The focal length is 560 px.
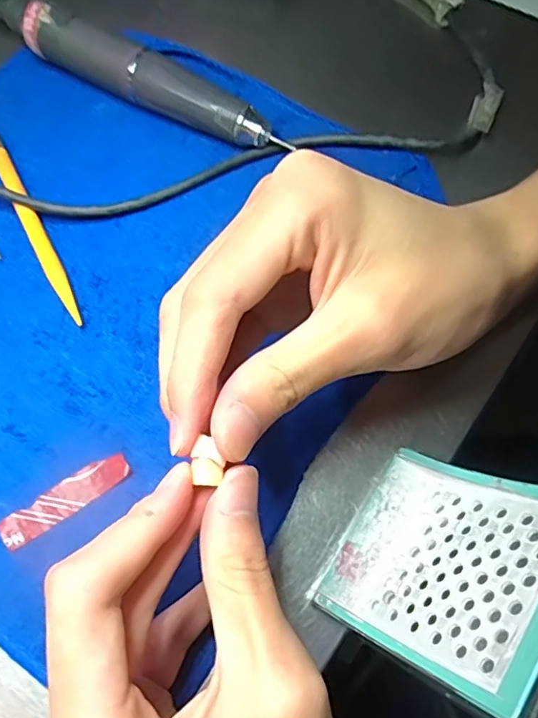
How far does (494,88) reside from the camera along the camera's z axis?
31.4 centimetres

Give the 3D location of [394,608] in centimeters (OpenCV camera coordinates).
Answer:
(4.6, 9.2, 19.9)

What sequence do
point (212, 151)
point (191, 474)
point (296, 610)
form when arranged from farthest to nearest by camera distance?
1. point (212, 151)
2. point (296, 610)
3. point (191, 474)

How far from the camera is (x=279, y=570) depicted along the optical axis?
223 mm

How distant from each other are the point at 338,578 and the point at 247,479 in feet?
0.259

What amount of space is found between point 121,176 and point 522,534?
0.824ft

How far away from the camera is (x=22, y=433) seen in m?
0.243

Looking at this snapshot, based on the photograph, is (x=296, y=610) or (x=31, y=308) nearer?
(x=296, y=610)

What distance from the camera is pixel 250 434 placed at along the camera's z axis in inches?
6.39

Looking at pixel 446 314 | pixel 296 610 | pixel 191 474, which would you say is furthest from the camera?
pixel 296 610

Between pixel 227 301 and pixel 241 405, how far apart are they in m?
0.030

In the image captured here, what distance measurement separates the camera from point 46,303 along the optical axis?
0.269 metres

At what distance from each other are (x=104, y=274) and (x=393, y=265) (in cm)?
15.5

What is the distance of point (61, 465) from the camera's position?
0.237m

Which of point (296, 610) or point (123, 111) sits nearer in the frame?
point (296, 610)

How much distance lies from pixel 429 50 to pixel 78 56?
0.197m

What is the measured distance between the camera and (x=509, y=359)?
24.7 centimetres

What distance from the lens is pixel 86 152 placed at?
0.309m

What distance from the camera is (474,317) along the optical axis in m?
0.191

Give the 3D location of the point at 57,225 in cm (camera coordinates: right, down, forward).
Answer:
(-10.6, -6.6, 28.7)

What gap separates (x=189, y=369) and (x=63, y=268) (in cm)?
14.4

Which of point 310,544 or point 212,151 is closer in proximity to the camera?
point 310,544

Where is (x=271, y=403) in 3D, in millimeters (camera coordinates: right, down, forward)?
(1, 14, 167)
